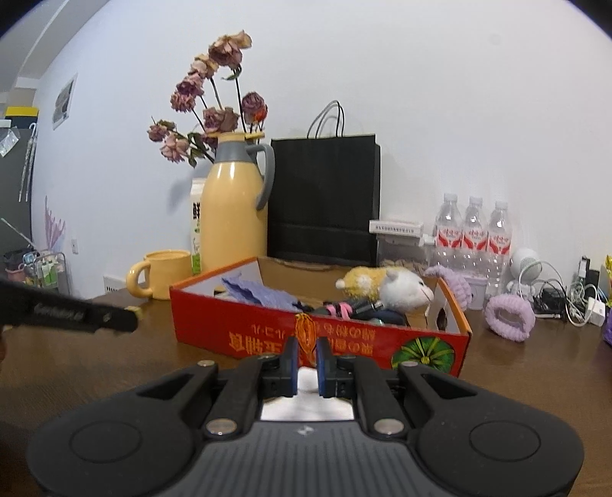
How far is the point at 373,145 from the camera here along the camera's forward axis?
0.51 metres

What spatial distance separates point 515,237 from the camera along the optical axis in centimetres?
54.3

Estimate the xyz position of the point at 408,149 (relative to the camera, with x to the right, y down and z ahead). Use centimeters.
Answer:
(24.3, -30.2, 59.9)

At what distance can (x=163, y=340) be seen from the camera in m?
0.33

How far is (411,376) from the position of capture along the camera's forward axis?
7.9 centimetres

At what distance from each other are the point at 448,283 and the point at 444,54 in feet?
1.95

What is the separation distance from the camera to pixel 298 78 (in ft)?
2.13

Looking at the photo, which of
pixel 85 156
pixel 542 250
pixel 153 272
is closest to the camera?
pixel 153 272

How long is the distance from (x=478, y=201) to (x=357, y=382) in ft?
2.04

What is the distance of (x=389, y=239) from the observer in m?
0.53

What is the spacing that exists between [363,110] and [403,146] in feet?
0.45

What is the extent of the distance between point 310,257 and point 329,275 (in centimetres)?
15.0

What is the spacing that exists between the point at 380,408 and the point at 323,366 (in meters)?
0.04

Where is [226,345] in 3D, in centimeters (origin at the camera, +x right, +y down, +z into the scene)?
(-9.0, 7.8, 30.3)

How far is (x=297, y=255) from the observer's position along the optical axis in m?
0.64

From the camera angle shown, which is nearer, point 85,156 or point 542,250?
point 542,250

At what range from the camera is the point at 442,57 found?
50.0 cm

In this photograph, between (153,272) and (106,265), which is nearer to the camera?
(153,272)

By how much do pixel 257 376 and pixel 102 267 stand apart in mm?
1463

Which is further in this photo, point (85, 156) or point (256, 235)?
point (85, 156)

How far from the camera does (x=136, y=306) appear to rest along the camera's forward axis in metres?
0.43

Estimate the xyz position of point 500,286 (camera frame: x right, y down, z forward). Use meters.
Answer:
(0.457, 0.024, 0.556)

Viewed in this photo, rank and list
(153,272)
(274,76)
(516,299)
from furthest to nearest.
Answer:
(274,76)
(153,272)
(516,299)
